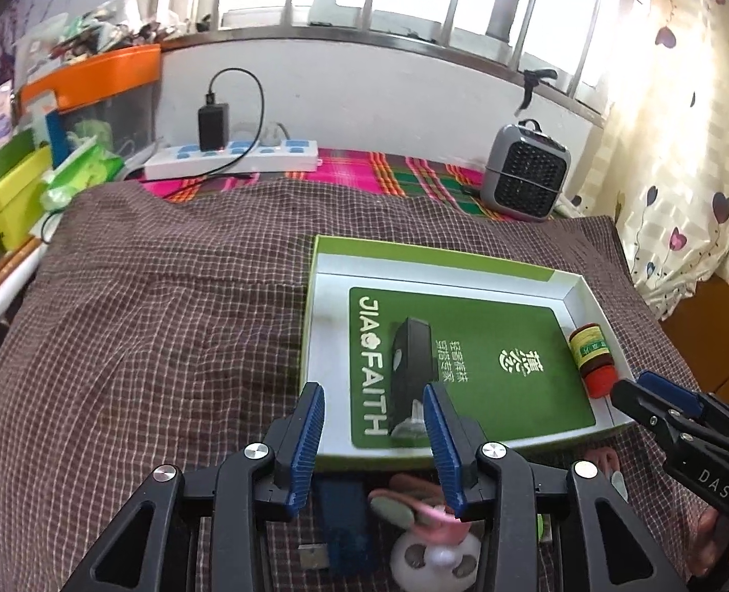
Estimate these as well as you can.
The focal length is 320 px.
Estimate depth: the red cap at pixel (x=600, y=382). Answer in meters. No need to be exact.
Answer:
It's about 0.18 meters away.
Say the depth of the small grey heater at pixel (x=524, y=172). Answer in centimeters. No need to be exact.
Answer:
It's 36 centimeters away.
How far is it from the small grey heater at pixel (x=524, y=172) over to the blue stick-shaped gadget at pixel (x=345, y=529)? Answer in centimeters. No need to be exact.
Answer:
Estimated: 43 centimeters.
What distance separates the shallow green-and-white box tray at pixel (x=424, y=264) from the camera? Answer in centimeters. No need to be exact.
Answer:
Looks like 23 centimeters.
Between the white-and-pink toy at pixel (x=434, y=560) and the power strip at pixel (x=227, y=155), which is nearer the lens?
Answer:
I'd say the white-and-pink toy.
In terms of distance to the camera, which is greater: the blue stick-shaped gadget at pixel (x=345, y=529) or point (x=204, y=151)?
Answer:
It's point (x=204, y=151).
